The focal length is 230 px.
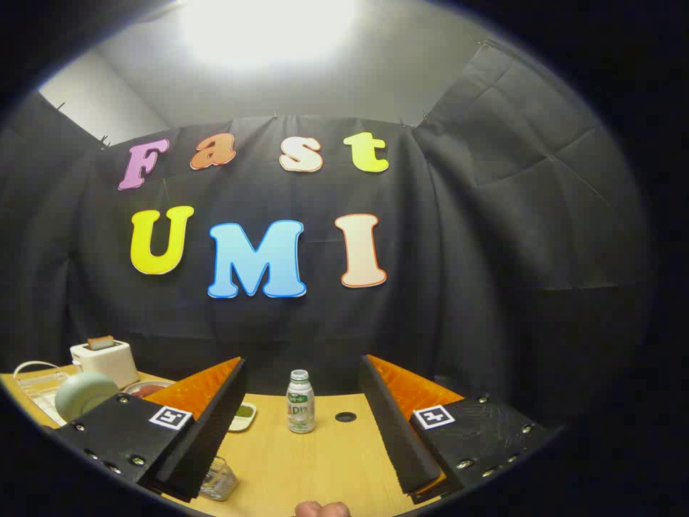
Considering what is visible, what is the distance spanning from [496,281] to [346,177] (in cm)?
66.8

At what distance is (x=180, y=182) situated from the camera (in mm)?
728

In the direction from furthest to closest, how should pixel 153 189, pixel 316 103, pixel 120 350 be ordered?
pixel 316 103 > pixel 153 189 > pixel 120 350

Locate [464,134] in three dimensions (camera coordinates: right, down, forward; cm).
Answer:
(48.2, -53.7, 68.9)

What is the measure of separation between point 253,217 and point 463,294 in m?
0.756

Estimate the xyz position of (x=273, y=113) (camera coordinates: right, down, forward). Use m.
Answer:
(-0.339, -0.906, 0.999)

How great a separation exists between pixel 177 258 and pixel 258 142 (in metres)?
0.626

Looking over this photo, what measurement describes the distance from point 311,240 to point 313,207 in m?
0.142

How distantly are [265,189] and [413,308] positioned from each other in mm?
709

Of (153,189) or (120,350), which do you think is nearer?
(120,350)

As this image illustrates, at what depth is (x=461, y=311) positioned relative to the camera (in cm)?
67.6

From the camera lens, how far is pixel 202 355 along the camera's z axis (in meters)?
0.627

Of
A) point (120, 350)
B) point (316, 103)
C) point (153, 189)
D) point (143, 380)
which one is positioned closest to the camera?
point (120, 350)

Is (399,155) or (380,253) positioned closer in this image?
(380,253)

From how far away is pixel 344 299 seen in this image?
2.472ft

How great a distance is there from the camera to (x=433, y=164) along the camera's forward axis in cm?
86.2

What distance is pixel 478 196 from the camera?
0.663 m

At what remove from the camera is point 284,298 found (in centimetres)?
72.2

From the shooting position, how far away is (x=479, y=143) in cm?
63.2

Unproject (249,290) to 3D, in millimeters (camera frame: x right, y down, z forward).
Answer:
(-303, 117, 703)

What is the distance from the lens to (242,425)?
1.187 ft

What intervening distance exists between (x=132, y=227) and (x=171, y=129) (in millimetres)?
627

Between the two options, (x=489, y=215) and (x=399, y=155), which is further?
(x=399, y=155)
